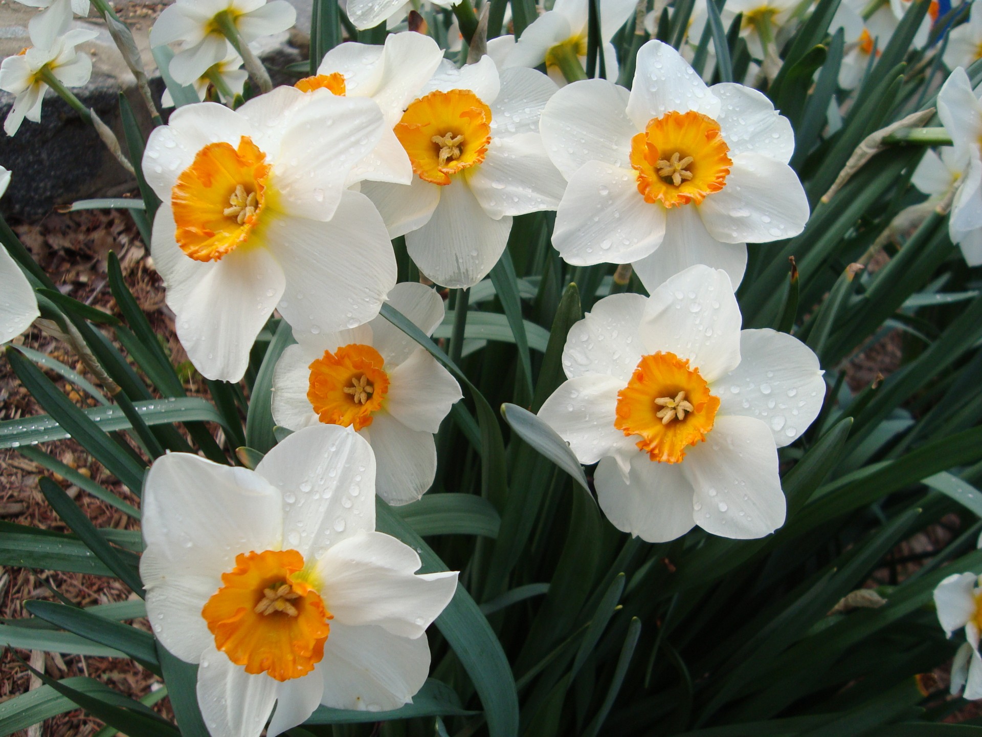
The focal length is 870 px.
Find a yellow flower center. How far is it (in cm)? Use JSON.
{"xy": [269, 615], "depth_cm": 23.6}
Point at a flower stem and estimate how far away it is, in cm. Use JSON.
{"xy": [244, 50], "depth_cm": 34.0}
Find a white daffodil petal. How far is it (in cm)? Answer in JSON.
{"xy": [216, 300], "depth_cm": 24.5}
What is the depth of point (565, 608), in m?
0.345
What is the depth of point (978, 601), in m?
0.324
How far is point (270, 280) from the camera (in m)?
0.244
